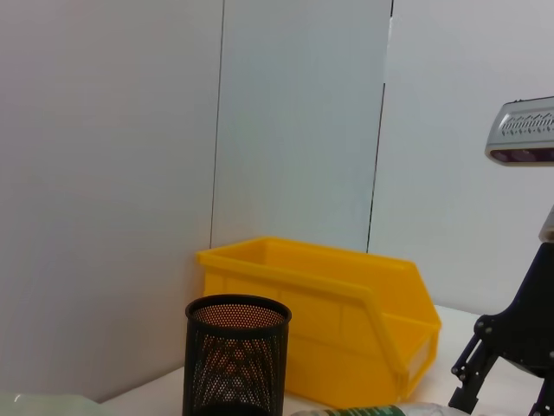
What is the distance between the camera and the pen holder at 235,355?
379 mm.
Give me the depth of the point at 318,347.
476 mm.
Which is the far one, the point at 67,121 or the point at 343,253?
The point at 343,253.
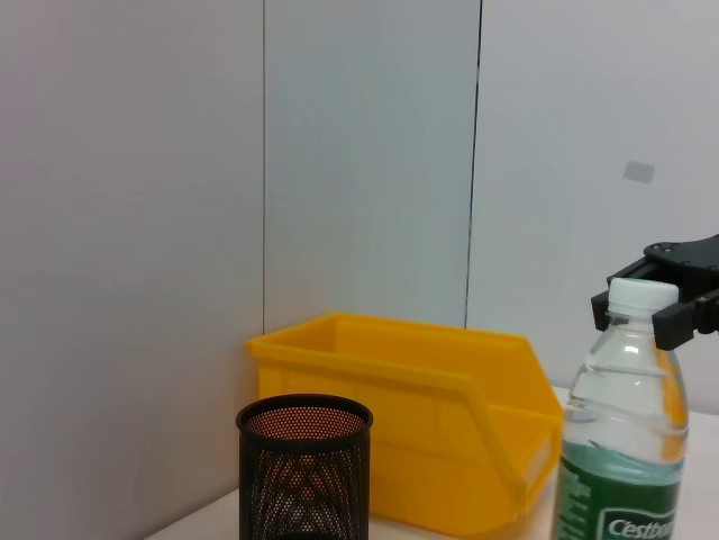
What is the distance between the camera and the trash can at 428,451?
472 mm.
Give me the depth of the bottle at 624,451.
342 mm.
Which is the far one, the pen holder at 303,467 or the point at 508,390?
The point at 508,390.
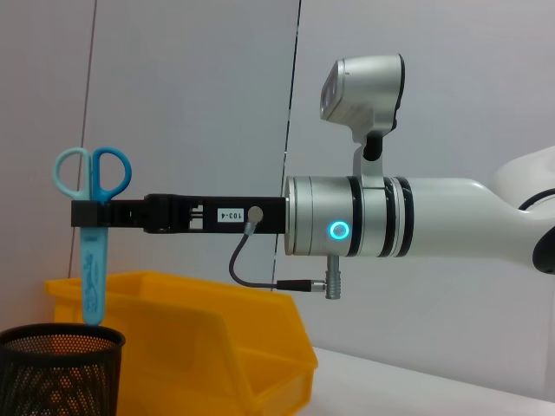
What is the distance between the camera and the point at 317,239?
365 mm.
Give me the depth of the scissors at 94,251.
372 mm.
Which is the far one, the pen holder at 59,367 or the point at 501,131?
The point at 501,131.
